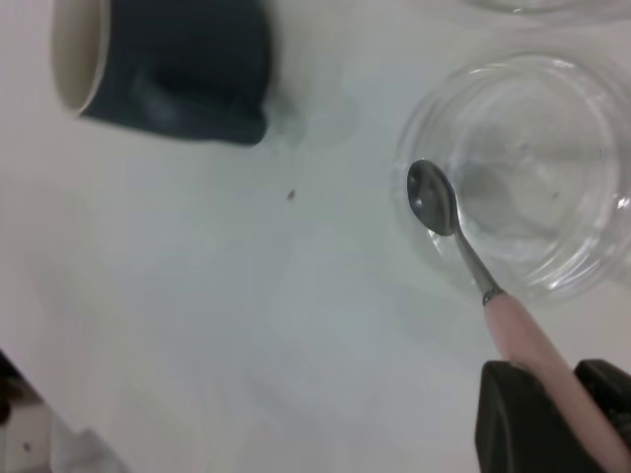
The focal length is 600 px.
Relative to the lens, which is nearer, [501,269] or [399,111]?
[501,269]

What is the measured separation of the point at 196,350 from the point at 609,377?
311mm

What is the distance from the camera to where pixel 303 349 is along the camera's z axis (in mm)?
311

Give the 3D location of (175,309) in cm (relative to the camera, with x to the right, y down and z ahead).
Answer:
(-9.3, 4.6, 41.1)

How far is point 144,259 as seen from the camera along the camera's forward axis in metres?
0.443

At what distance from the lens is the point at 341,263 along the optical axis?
0.286 metres

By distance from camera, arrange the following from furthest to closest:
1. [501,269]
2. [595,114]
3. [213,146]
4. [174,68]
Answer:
[213,146], [174,68], [501,269], [595,114]

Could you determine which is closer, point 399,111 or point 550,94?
point 550,94

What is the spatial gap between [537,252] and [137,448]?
363mm

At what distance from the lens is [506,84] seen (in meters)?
0.217

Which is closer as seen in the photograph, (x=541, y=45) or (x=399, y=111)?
(x=541, y=45)

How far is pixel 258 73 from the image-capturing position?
1.004ft

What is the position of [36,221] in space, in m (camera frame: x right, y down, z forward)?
(-0.282, -0.022, 0.625)

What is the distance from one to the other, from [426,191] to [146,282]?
26.8 centimetres

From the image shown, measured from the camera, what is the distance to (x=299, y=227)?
30.8 centimetres

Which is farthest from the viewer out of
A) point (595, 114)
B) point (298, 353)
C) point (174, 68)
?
point (298, 353)

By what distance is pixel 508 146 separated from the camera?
0.217 m

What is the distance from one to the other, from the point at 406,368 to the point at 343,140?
107mm

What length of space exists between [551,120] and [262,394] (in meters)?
0.215

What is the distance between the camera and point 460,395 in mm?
240

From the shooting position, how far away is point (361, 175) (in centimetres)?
27.3

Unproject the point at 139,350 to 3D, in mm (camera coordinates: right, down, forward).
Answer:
(-129, 82, 455)

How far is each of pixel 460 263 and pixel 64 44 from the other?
22.6cm
